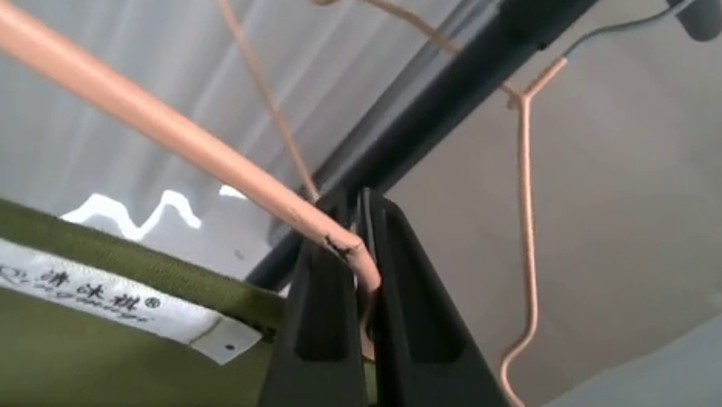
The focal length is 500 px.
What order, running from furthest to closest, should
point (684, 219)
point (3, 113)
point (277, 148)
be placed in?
1. point (277, 148)
2. point (684, 219)
3. point (3, 113)

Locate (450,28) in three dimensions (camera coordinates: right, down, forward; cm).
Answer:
(23.2, -46.0, 135.8)

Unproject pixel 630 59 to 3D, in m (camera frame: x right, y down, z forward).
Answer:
(0.527, -0.283, 1.041)

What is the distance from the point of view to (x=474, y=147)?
1.23 metres

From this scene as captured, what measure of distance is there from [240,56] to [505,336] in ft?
2.89

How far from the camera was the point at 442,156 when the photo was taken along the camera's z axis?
1265 millimetres

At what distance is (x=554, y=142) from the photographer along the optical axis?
113.2cm

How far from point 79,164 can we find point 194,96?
0.29 metres

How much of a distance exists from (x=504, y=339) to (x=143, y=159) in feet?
3.15

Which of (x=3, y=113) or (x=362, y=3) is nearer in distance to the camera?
(x=3, y=113)

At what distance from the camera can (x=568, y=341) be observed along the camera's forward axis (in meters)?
1.15

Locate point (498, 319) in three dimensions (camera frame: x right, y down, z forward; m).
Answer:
(0.328, 0.280, 1.228)

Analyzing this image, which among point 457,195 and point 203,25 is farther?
point 457,195

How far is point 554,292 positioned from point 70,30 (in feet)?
3.56

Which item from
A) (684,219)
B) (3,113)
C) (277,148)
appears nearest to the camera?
(3,113)

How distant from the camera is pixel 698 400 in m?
1.05

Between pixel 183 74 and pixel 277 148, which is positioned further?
pixel 277 148

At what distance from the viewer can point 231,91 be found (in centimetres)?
110.7

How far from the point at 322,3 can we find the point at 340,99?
0.45m

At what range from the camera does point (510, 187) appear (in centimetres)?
118.0

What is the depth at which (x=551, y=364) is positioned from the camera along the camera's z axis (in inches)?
46.26

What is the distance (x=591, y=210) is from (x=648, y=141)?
0.17 m

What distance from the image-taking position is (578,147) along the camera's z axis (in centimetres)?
110.7
